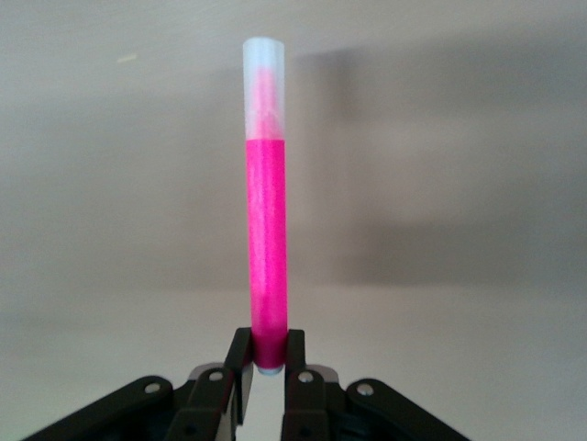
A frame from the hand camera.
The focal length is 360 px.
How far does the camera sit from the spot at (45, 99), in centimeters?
20.8 cm
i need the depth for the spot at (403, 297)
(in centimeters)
23.0 cm
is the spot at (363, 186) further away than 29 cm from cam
no
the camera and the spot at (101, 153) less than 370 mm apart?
yes
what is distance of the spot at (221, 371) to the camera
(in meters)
0.120 m
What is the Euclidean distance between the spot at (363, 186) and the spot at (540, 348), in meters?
0.163 m
